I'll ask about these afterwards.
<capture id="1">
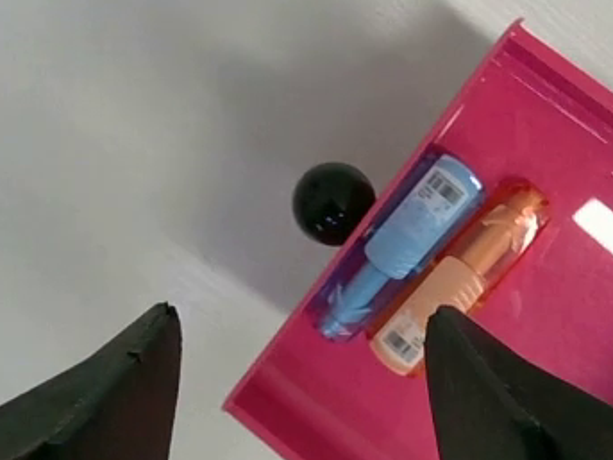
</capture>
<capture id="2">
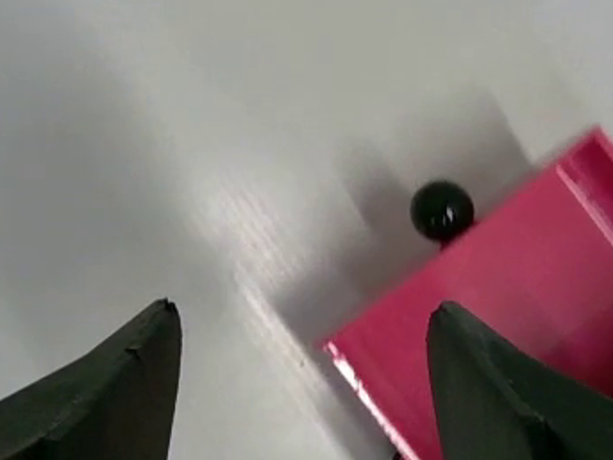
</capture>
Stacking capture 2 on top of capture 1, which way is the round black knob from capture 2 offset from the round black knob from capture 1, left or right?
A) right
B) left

A

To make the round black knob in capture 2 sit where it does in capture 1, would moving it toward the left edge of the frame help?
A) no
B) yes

B

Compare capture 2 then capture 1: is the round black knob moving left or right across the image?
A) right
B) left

B

